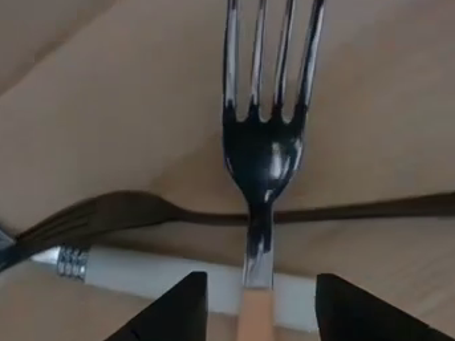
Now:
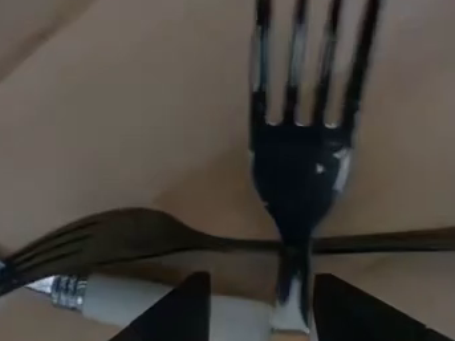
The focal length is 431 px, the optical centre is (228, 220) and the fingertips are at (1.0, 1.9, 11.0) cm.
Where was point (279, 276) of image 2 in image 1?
[248, 242]
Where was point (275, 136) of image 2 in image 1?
[241, 130]
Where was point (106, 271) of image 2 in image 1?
[104, 243]
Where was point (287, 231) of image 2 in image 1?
[254, 206]
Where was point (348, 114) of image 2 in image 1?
[299, 112]
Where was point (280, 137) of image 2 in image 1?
[246, 131]
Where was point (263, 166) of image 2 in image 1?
[234, 155]
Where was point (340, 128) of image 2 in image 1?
[293, 123]
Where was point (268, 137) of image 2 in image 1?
[236, 131]
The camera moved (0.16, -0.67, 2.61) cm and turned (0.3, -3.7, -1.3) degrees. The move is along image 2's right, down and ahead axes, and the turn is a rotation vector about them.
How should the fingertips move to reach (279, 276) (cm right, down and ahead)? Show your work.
Match in image 1: (248, 242)
Lens distortion: small
With the camera's turn undone = (248, 242) rotated by (-0.3, 3.7, 1.3) degrees = (275, 245)
Parallax in y = 245 − 276 = -31 px
Pixels from centre = 245 − 220 = 25 px
Depth = (focal length × move down − pixels from centre × move ahead) / parallax = (431 × (-0.67) − 25 × 2.61) / (-31) = (-288.77 − 65.25) / (-31) = -354.02 / (-31) = 11.4 cm
Right of the camera = (x − centre x) × depth / focal length = (279 − 228) × 11.4 / 431 = 1.3 cm
Down from the camera = (y − centre y) × depth / focal length = (276 − 220) × 11.4 / 431 = 1.5 cm
From the fingertips = (right, down, depth) − fingertips = (1.3, 1.5, 11.4) − (1.0, 1.9, 11.0) = (0.3, -0.4, 0.4) cm
Between the fingers? maybe
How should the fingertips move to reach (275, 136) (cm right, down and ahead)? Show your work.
Match in image 1: (241, 130)
Lens distortion: small
With the camera's turn undone = (241, 130) rotated by (-0.3, 3.7, 1.3) degrees = (271, 133)
Parallax in x = 271 − 275 = -4 px, too small to triangulate
Estimated depth ≈ 10.1 cm
Right of the camera = (x − centre x) × depth / focal length = (275 − 228) × 10.1 / 431 = 1.1 cm
Down from the camera = (y − centre y) × depth / focal length = (136 − 220) × 10.1 / 431 = -2.0 cm
From the fingertips = (right, down, depth) − fingertips = (1.1, -2.0, 10.1) − (1.0, 1.9, 11.0) = (0.1, -3.9, -0.9) cm
Between the fingers? no
